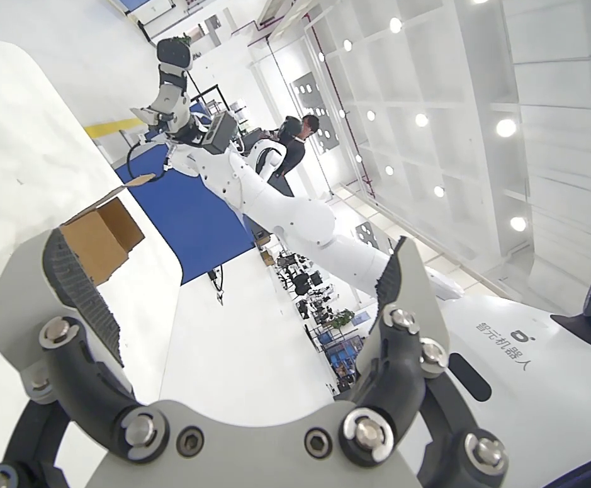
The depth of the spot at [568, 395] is 1.1 feet.
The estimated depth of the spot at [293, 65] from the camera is 19.9 feet.
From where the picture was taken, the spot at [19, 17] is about 5.7 feet away.
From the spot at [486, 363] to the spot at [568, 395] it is 0.3 feet.
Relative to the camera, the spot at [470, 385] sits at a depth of 1.3 feet.
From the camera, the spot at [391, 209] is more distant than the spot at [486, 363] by 21.1 feet.
